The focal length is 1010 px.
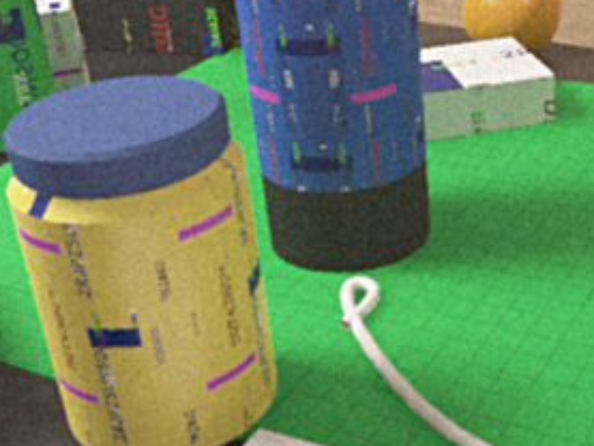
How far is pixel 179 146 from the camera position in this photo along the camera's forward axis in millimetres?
298

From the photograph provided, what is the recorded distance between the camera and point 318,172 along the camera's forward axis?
421 millimetres

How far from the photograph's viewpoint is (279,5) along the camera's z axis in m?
0.392

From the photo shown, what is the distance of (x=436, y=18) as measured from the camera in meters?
1.021

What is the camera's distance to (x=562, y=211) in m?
0.470

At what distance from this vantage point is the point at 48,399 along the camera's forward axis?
1.276 feet

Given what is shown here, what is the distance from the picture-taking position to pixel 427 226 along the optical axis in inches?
18.02

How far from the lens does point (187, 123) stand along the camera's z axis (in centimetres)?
30.4

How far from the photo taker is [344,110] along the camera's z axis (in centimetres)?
40.7
